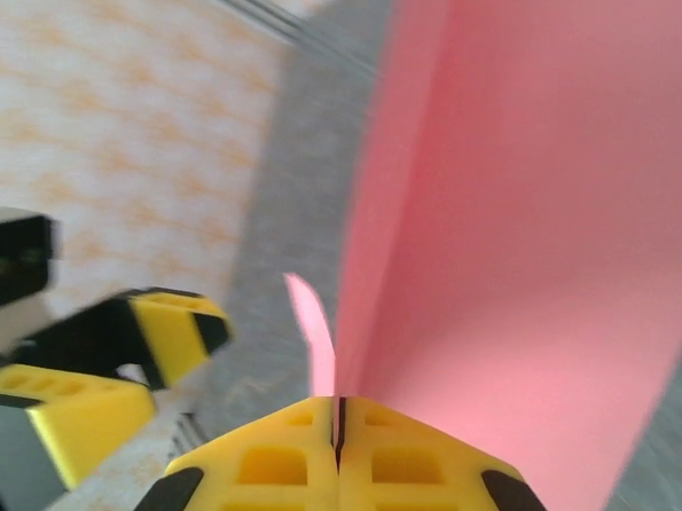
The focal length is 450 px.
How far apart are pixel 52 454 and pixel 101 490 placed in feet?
2.342

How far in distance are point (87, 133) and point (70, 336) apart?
549 millimetres

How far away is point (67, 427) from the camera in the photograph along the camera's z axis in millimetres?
163

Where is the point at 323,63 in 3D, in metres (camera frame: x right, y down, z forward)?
(-0.025, -0.282, 0.654)

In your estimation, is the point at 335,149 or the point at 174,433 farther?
the point at 174,433

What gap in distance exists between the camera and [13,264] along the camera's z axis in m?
0.214

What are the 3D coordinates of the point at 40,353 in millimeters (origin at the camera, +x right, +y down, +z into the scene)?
(-148, 48, 219)

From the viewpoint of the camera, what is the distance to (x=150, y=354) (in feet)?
0.879

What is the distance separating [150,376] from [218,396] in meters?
0.449

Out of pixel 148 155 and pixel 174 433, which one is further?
pixel 174 433

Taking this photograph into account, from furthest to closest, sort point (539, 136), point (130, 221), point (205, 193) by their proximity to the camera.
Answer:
point (205, 193)
point (130, 221)
point (539, 136)

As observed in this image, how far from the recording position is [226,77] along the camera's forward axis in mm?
782

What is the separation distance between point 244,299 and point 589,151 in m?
0.568

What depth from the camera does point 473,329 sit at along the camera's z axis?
21.0 cm

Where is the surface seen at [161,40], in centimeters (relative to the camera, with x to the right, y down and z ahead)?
(-29.2, -34.9, 71.9)

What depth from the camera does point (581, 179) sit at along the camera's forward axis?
20.2 centimetres

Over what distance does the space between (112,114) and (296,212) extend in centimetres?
34.3

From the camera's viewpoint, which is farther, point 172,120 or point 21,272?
point 172,120

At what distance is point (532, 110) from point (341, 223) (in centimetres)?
33.2

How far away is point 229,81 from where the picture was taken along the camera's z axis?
2.582ft

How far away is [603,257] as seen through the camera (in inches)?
8.14

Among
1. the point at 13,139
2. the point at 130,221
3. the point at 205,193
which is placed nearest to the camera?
the point at 13,139

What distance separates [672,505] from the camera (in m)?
0.222
